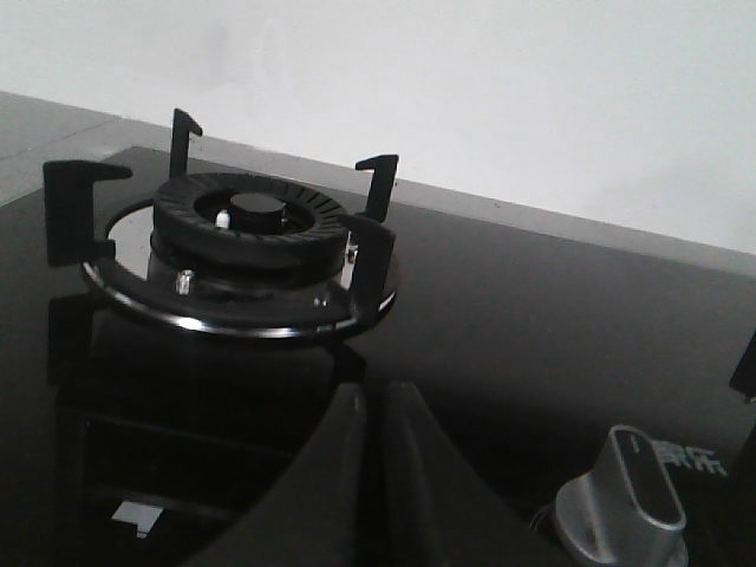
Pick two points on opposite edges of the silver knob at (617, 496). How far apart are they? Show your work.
True size ≈ 3.7 cm
Opposite edges: (556, 496), (677, 496)
Size in pixels = 677 − 556 = 121 px
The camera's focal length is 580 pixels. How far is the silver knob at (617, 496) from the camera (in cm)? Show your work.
Depth = focal length × true size / size in pixels = 580 × 3.7 / 121 = 17.7 cm
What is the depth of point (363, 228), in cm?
26.3
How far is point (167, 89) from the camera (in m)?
0.57
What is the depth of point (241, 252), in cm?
28.6
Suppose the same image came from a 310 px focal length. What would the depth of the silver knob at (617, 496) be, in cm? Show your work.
Depth = focal length × true size / size in pixels = 310 × 3.7 / 121 = 9.5 cm
